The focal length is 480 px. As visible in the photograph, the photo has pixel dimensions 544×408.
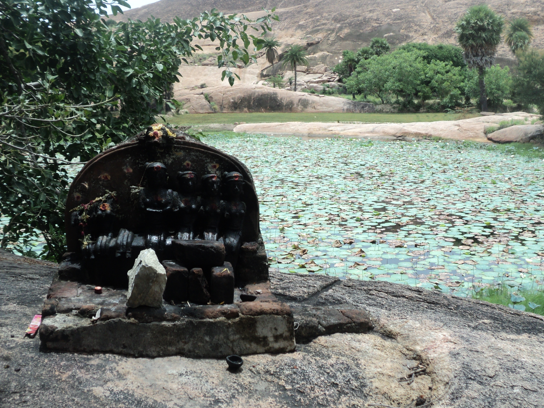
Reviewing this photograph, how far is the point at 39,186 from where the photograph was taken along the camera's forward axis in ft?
12.8

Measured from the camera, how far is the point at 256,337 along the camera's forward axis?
2422 millimetres

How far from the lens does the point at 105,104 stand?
405 cm

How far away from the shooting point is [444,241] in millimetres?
5231

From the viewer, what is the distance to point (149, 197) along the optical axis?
2.81 m

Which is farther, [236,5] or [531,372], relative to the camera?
[236,5]

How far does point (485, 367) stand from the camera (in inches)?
88.9

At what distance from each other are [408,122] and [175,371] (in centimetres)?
2050

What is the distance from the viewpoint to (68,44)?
3891mm

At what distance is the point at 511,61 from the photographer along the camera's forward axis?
37734 millimetres

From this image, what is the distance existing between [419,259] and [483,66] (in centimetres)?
2454

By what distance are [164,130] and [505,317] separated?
239 centimetres

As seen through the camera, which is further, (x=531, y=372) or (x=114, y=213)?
(x=114, y=213)

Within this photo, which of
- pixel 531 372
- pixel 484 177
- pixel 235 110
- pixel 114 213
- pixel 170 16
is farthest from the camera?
pixel 170 16

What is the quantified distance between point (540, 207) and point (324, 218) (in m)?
3.14

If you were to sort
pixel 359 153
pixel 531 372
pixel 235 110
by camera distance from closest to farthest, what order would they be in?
pixel 531 372, pixel 359 153, pixel 235 110

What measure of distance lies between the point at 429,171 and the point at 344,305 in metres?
7.32

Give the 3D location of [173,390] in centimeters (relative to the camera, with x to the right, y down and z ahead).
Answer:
(-42, 80, 205)

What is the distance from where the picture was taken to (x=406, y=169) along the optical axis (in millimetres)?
9984

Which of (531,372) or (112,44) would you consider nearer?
(531,372)

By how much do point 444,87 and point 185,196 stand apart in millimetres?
28271

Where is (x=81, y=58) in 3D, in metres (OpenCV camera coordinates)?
(-1.58, -1.20, 3.99)

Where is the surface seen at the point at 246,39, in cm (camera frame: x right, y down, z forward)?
(-22, -143, 415)
